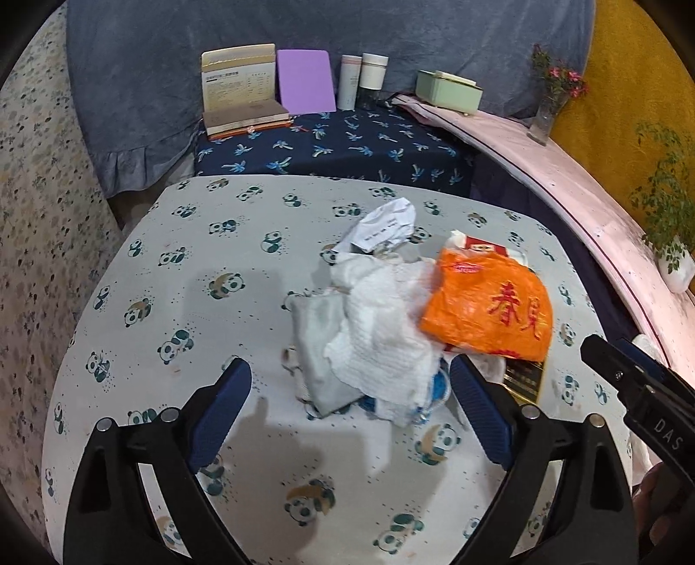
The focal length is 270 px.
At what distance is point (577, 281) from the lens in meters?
0.308

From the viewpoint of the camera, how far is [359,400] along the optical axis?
0.182 m

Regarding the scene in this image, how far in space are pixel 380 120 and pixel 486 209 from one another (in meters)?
0.512

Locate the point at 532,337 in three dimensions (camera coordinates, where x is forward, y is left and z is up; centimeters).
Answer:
(17.2, -14.6, -4.4)

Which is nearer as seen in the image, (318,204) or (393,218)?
(393,218)

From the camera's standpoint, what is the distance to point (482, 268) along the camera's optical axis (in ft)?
0.596

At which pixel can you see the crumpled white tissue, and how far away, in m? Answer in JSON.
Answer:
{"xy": [382, 322], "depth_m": 0.172}

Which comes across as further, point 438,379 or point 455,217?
point 455,217

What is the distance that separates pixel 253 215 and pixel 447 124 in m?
0.616

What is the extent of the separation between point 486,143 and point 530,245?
1.165 feet

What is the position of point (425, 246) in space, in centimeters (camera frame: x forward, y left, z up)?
(29.9, -8.8, 4.1)

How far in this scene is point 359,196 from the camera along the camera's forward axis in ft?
1.150

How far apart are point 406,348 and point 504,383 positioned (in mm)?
105

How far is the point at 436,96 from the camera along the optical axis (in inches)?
25.25

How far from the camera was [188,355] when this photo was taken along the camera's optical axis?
18.8 cm

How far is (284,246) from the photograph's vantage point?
27.9cm

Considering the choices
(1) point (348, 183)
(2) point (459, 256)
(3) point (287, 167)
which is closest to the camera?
(2) point (459, 256)

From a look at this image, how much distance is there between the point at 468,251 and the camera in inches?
7.73
